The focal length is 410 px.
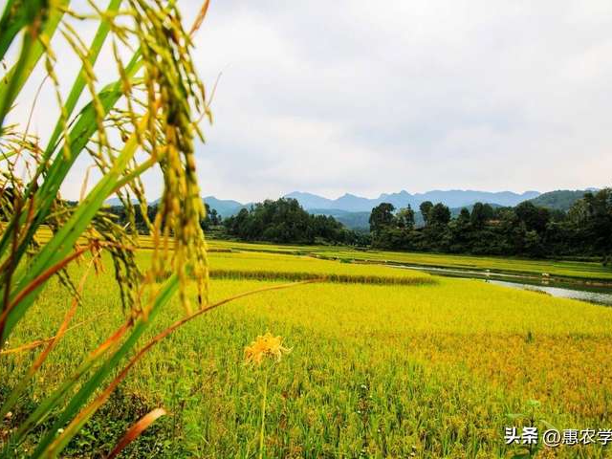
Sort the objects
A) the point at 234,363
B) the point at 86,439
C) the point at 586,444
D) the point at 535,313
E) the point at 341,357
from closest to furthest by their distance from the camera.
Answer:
the point at 86,439 → the point at 586,444 → the point at 234,363 → the point at 341,357 → the point at 535,313

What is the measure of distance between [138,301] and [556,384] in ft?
19.9

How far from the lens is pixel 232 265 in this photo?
1813 centimetres

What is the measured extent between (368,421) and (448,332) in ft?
16.1

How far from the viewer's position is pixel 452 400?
4.35 meters

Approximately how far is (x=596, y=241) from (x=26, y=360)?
220 ft

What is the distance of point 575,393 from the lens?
4.99 m

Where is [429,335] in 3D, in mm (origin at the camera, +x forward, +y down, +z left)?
(7689, 1996, -2335)

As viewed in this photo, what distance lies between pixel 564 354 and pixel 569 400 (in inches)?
98.7

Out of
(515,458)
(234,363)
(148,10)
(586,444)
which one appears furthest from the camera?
(234,363)

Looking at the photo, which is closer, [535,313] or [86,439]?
[86,439]

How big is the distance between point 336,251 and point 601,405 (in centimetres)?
4677

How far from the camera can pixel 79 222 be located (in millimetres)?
671

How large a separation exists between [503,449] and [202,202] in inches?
151

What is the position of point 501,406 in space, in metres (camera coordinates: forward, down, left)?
(4.26, 1.85, -2.04)

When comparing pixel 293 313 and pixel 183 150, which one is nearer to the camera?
pixel 183 150

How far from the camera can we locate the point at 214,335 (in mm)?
6303

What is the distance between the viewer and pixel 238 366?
482 centimetres

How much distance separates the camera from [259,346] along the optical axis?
2032 mm

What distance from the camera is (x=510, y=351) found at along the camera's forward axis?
6862 millimetres

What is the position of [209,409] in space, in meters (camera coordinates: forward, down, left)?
(3.52, 1.57, 0.84)

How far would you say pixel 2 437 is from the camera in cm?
290

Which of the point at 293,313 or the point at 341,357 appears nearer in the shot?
the point at 341,357
